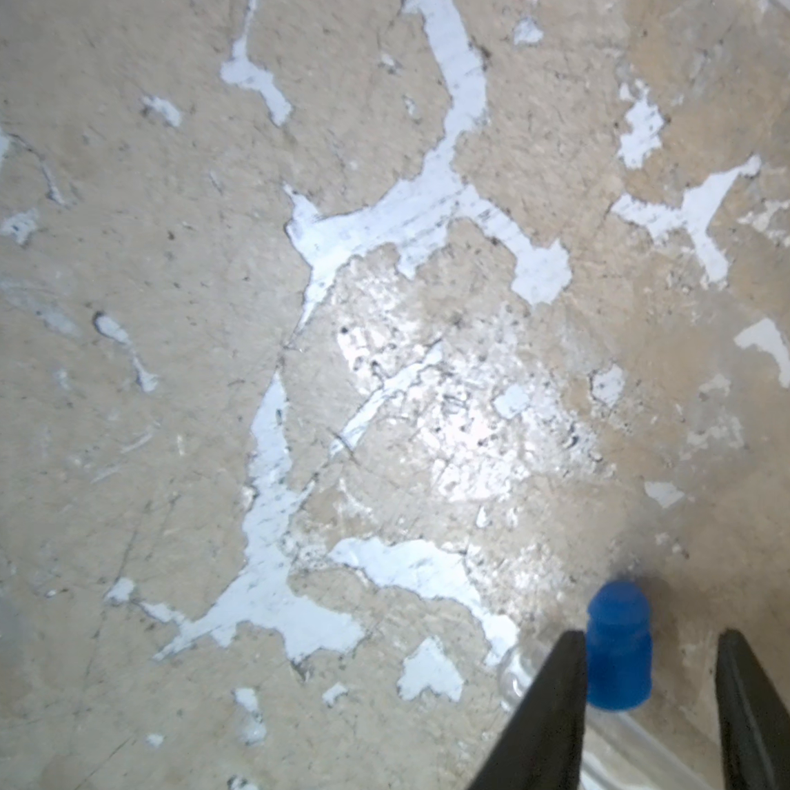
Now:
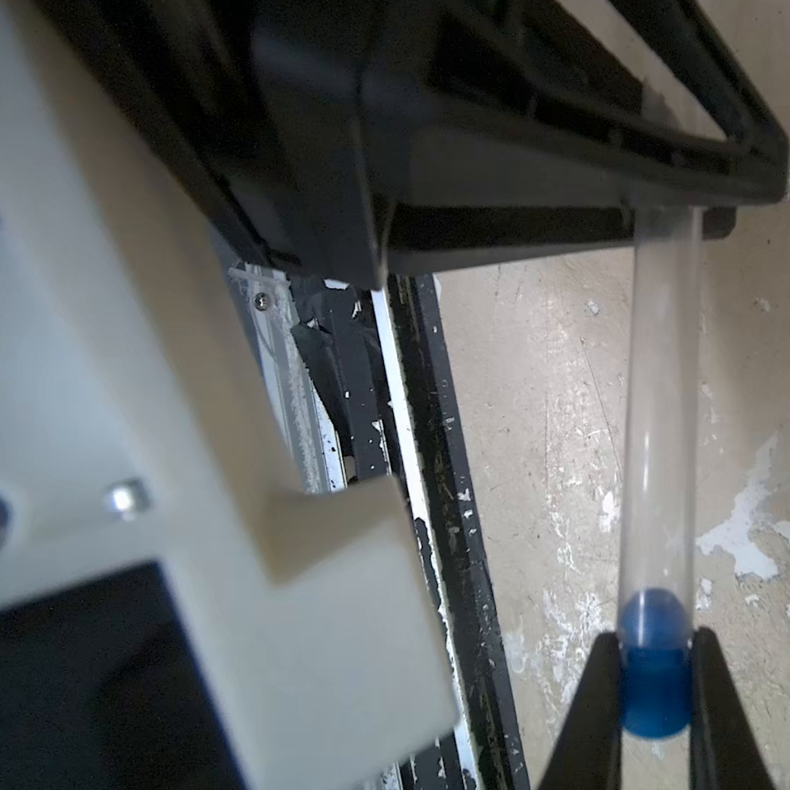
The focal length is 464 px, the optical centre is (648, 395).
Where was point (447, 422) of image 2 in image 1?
out of view
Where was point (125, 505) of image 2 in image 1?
out of view
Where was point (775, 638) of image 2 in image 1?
[395, 744]
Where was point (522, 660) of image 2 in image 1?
out of view
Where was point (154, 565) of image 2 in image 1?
moved
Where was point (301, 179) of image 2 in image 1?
moved
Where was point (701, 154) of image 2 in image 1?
moved
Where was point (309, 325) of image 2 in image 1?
out of view
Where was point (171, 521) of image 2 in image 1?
out of view
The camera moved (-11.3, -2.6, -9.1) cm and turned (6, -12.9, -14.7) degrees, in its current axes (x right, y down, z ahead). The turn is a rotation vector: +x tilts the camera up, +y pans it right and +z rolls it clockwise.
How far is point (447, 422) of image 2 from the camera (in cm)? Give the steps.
Same point in image 1: out of view, so can't triangulate
Estimated depth ~ 25.1 cm
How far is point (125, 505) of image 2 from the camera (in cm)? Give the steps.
Same point in image 1: out of view, so can't triangulate
Estimated depth ~ 4.2 cm
